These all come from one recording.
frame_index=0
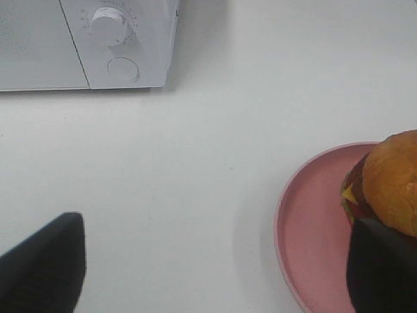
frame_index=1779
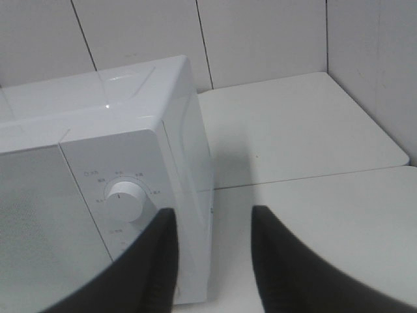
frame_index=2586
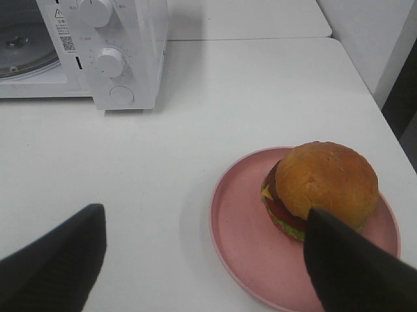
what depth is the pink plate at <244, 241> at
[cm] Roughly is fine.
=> 36 cm
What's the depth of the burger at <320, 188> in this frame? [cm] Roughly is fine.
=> 32 cm
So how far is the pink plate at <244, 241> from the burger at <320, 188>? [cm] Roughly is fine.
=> 10 cm
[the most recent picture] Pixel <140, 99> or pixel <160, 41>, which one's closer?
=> pixel <140, 99>
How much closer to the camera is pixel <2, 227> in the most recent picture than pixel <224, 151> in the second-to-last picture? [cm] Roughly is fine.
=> 14 cm
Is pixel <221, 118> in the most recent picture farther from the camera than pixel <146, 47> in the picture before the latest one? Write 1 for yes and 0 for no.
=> 0
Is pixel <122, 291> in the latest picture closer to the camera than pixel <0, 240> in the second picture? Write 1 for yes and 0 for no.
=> 0
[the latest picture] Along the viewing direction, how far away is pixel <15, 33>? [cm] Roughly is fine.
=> 61 cm
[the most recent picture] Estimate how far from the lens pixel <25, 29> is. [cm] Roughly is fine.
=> 62 cm
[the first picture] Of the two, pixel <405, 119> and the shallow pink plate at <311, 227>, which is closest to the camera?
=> the shallow pink plate at <311, 227>
